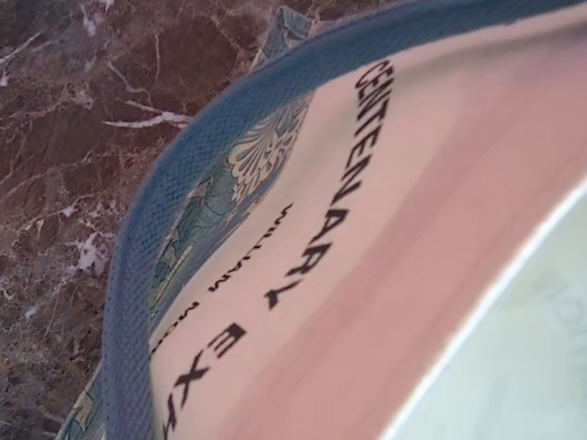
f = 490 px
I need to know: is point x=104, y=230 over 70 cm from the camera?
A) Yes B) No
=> B
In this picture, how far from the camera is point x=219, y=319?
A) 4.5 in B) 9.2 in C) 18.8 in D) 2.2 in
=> A
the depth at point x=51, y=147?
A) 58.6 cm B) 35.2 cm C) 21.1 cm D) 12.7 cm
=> B
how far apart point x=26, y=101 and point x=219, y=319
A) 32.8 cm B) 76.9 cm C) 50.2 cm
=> A
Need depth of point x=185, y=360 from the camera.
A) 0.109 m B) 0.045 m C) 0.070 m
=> A
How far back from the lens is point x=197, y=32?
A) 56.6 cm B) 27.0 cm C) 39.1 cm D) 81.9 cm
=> C
